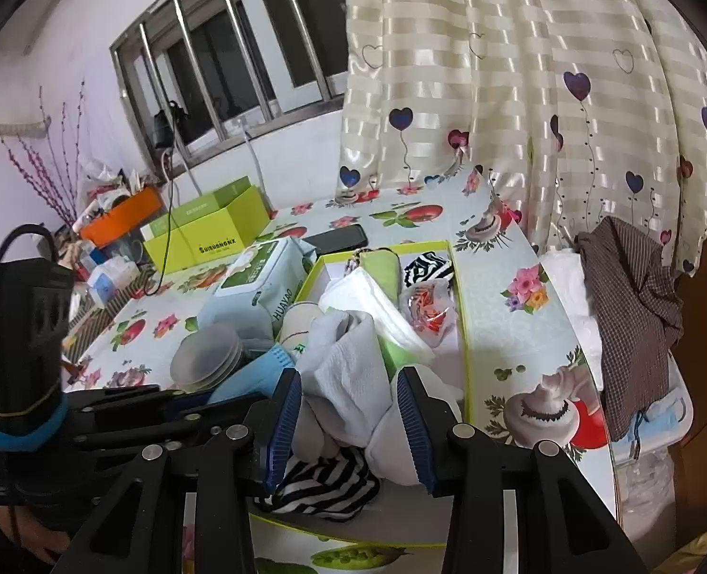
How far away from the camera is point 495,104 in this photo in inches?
16.38

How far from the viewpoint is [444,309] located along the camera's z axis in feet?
0.72

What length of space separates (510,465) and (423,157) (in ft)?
1.83

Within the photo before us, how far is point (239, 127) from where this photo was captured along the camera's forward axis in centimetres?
59.9

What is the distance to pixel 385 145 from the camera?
0.51 m

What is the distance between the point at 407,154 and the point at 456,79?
18.1cm

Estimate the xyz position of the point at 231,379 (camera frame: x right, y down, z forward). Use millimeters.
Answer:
(-72, 54, 156)

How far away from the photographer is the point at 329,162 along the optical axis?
1.929ft

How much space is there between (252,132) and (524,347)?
2.169 feet

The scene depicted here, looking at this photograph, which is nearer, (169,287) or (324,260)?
(324,260)

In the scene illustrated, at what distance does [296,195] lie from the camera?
2.137ft

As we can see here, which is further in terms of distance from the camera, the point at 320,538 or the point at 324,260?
the point at 324,260

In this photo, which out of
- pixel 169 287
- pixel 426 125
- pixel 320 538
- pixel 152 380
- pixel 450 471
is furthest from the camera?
pixel 169 287

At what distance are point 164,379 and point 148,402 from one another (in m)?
0.20

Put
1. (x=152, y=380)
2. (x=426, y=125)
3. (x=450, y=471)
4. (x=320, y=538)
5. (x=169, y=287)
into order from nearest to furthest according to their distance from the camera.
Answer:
(x=450, y=471)
(x=320, y=538)
(x=152, y=380)
(x=426, y=125)
(x=169, y=287)

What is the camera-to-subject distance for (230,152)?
1.992 feet

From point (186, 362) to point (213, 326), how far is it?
1.63 inches

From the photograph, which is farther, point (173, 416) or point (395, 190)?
point (395, 190)

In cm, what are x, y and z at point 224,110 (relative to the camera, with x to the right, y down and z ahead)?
(-32.3, -45.3, 59.1)

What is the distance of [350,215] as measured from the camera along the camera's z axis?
1.776 ft

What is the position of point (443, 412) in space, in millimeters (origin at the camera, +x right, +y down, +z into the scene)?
(30, 42, 88)

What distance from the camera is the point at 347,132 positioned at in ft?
1.72

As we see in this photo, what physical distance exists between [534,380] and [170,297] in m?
0.56
